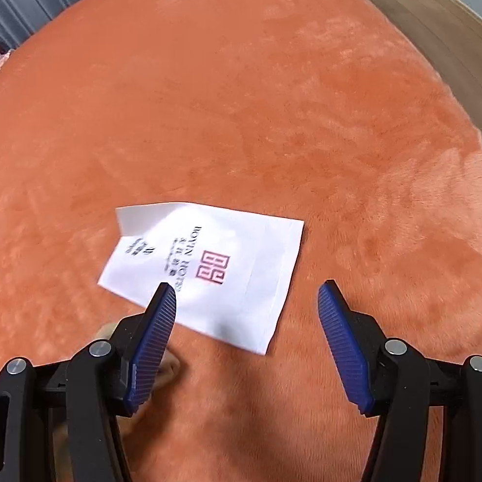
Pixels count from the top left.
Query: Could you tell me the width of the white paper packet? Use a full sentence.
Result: For the white paper packet, the width is 6.7 centimetres.
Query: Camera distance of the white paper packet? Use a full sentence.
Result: The camera depth at the white paper packet is 15.3 centimetres.
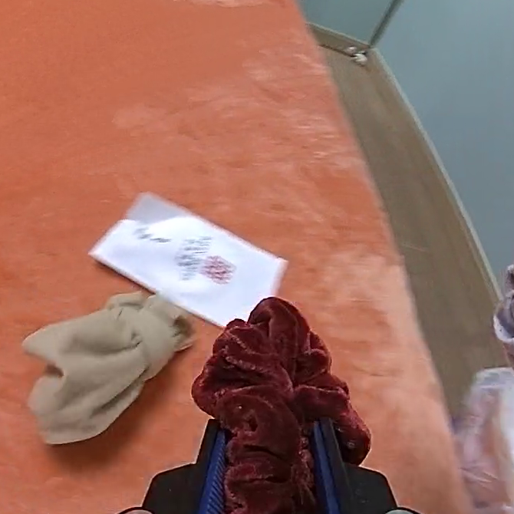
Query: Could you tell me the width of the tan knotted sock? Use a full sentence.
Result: For the tan knotted sock, the width is 5.0 centimetres.
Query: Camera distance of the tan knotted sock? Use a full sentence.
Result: The camera depth at the tan knotted sock is 22.3 centimetres.
